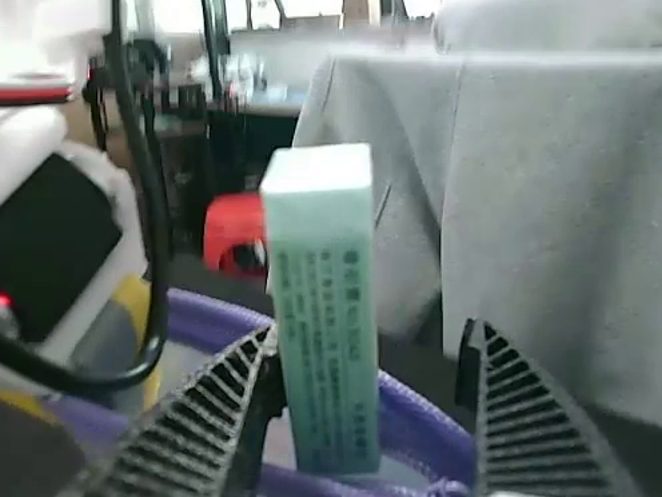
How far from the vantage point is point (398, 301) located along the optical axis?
64.1 centimetres

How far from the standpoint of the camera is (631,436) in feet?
1.244

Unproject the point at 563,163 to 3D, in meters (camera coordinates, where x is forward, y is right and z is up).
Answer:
(0.500, 0.194, 0.071)

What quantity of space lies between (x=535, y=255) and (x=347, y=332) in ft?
1.488

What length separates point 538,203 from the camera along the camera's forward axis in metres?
0.519

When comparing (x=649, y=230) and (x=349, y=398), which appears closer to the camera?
(x=349, y=398)

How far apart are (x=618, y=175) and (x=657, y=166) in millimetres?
28

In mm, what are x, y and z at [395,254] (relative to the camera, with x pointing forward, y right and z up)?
(637, 68, -6)

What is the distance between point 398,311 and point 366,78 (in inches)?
9.60

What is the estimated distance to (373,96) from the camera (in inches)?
23.84

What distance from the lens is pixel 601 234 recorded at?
0.508 metres

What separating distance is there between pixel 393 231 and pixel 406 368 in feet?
0.639

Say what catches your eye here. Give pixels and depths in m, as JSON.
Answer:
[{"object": "pale green eraser", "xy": [319, 306], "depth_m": 0.113}]

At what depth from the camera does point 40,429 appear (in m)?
0.435

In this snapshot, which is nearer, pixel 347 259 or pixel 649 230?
pixel 347 259

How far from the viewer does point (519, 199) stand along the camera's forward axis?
526 millimetres

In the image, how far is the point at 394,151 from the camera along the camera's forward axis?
0.611 m
